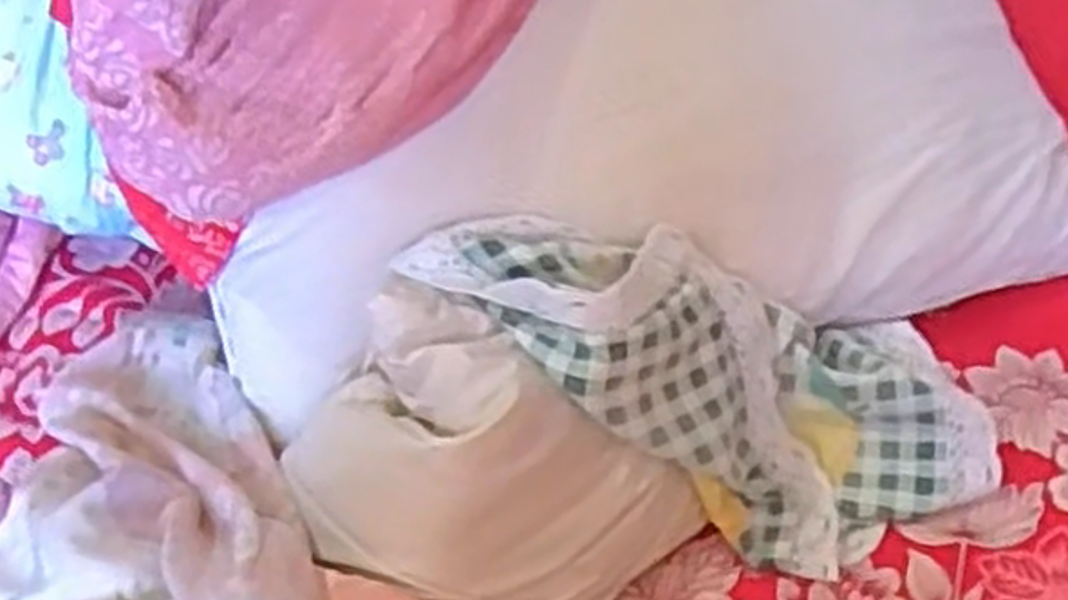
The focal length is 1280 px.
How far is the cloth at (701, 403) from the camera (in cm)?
80.4
